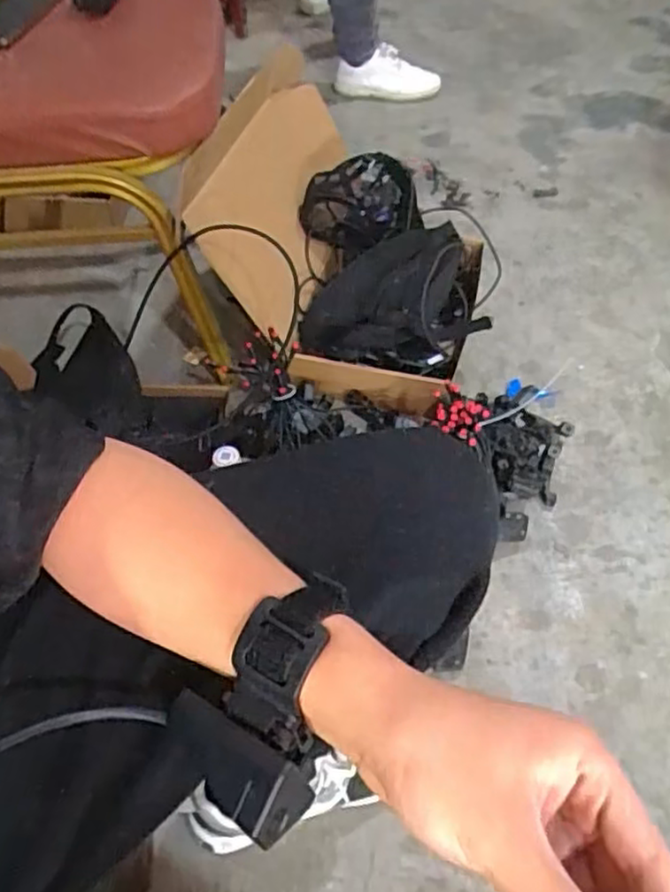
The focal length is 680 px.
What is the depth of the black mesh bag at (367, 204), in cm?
117.2
